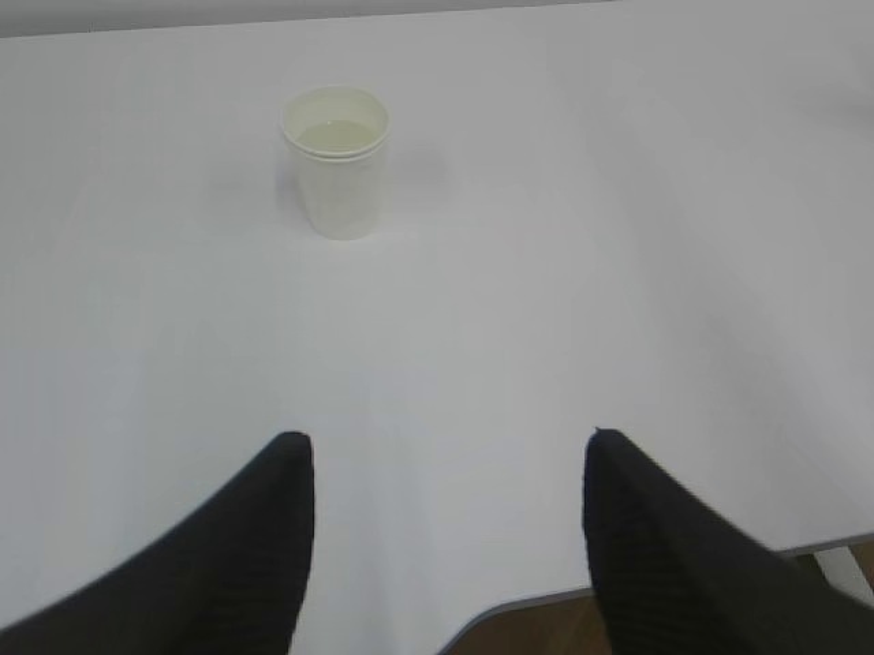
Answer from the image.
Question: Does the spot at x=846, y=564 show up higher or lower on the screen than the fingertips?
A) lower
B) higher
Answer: A)

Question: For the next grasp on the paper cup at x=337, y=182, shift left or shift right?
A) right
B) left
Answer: B)

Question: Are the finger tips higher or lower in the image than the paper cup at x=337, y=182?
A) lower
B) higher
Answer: A)

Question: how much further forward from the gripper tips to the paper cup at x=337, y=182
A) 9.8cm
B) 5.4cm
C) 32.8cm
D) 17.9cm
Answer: C)

